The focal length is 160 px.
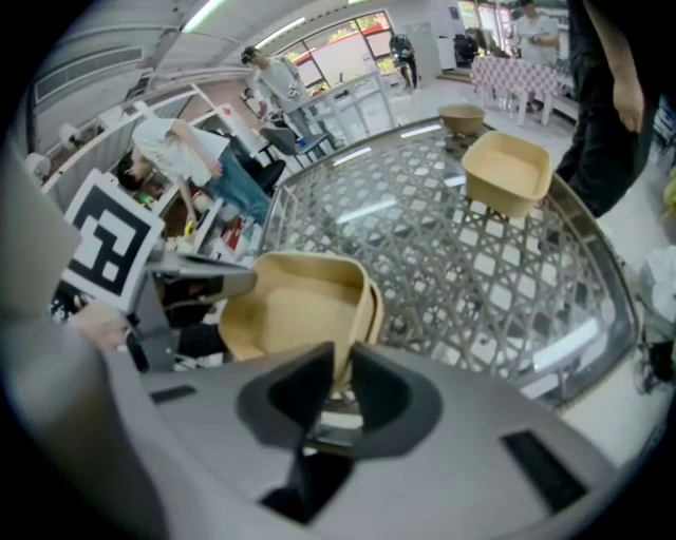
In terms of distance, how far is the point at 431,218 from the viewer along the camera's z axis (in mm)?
212

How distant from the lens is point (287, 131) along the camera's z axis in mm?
1067

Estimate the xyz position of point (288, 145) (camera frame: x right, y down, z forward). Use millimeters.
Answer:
(-484, -1069, 1173)

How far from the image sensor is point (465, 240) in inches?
6.93

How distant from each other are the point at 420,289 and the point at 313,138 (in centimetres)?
184.0

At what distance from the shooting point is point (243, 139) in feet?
5.763

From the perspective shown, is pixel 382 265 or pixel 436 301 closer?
pixel 436 301

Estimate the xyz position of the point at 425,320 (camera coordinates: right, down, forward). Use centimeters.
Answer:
(9.3, 6.3, 16.2)

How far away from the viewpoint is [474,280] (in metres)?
0.153

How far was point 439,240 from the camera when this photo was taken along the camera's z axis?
192mm

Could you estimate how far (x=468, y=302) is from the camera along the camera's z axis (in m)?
0.147

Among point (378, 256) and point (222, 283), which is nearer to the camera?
point (222, 283)

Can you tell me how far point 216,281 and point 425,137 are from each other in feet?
1.608

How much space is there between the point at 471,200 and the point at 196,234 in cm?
174.3

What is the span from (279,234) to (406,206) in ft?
0.925

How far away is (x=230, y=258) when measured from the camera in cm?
118.8

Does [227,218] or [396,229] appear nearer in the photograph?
[396,229]

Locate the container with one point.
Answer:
(507, 170)
